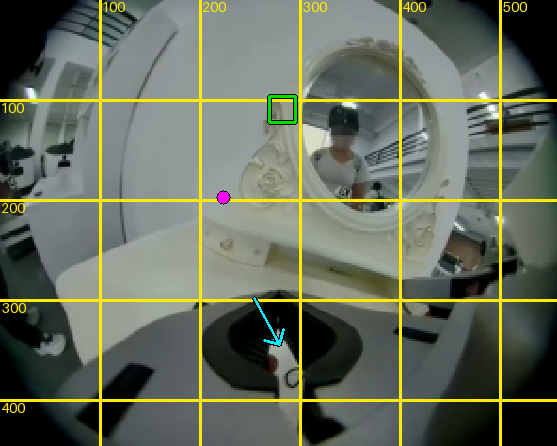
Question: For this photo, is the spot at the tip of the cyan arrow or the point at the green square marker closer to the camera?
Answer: The spot at the tip of the cyan arrow is nearer.

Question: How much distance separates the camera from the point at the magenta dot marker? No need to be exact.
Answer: Somewhere near 375 millimeters.

